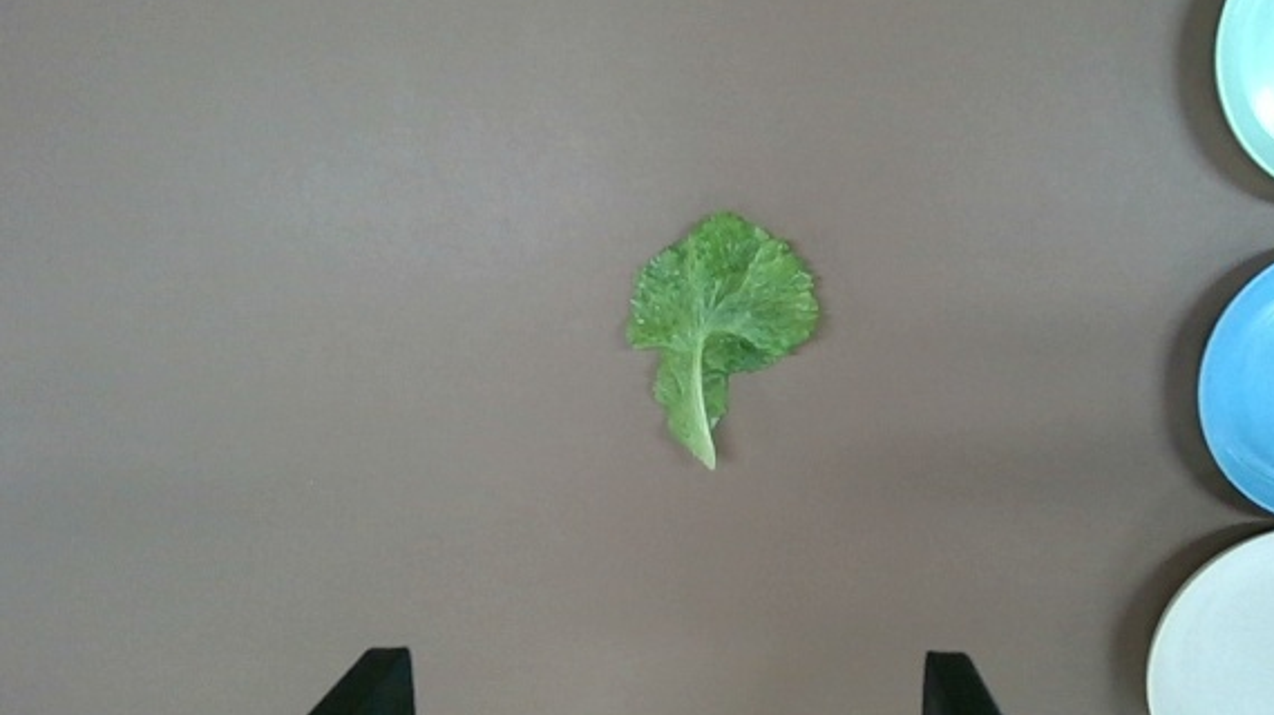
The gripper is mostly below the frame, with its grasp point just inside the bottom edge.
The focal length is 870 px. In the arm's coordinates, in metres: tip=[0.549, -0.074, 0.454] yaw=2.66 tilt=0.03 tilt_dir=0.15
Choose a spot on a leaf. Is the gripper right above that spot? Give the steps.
Leaf: pixel (720, 320)
Spot straight below the gripper: (726, 392)
Gap right in the image ~ -0.002 m
Gap up in the image ~ 0.052 m
Image right, in the arm's axes = (cos(yaw), sin(yaw)) = (cos(2.66), sin(2.66)) = (-0.886, 0.463)
Image up, in the arm's axes = (-sin(yaw), cos(yaw)) = (-0.463, -0.886)
Move = gap right * image right + gap up * image up = -0.002 * (-0.886, 0.463) + 0.052 * (-0.463, -0.886) = (-0.022, -0.047) m
New position = tip + move = (0.549, -0.074) + (-0.022, -0.047) = (0.527, -0.121) m
Distance to move = sqrt((-0.022)**2 + (-0.047)**2) = 0.052 m
Lined up (within 0.02 m)? 0.052 >= 0.02, so no
